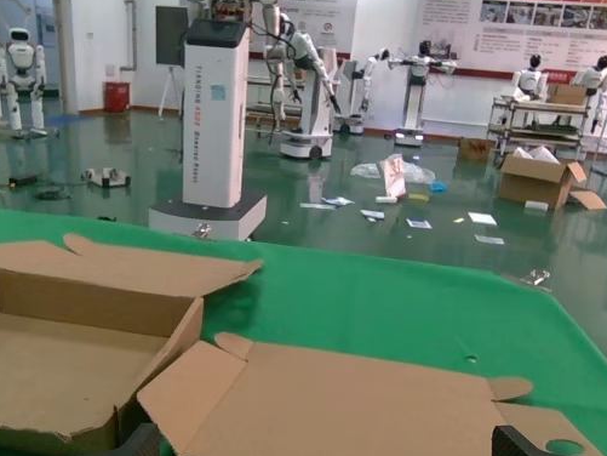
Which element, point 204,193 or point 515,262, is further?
point 515,262

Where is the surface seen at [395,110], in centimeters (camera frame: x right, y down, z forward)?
(128.9, -164.1, 674.6)

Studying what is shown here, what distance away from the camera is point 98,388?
0.41 meters

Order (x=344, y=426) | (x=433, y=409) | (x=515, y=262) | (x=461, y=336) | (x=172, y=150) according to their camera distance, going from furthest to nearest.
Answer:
(x=172, y=150), (x=515, y=262), (x=461, y=336), (x=433, y=409), (x=344, y=426)

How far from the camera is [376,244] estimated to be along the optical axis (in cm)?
312.7

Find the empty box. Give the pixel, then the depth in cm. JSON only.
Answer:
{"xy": [34, 364], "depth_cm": 43.6}

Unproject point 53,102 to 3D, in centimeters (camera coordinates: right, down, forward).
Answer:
(-338.8, -170.3, 634.3)

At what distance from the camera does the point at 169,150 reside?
550.6 centimetres

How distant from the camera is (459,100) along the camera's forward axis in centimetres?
665.3

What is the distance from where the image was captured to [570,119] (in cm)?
571.4

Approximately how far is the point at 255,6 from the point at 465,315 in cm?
249.7

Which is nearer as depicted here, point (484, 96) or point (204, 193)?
point (204, 193)

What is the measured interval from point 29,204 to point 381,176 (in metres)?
3.22

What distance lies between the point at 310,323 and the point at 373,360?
3.91 inches

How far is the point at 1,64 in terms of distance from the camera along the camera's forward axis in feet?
17.57

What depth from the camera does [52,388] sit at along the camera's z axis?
407mm

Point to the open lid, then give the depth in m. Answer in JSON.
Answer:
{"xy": [360, 411], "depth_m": 0.386}

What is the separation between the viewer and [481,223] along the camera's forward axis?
3777mm

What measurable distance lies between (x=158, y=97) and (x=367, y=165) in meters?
3.59
